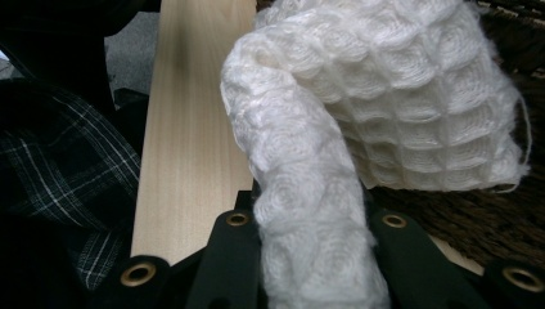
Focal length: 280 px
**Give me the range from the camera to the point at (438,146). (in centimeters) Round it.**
9

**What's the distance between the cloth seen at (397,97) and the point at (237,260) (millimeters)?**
67

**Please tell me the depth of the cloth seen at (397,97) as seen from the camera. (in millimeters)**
87

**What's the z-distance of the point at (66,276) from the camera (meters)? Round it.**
0.21

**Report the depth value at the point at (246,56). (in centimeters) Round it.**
9

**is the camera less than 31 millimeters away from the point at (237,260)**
No

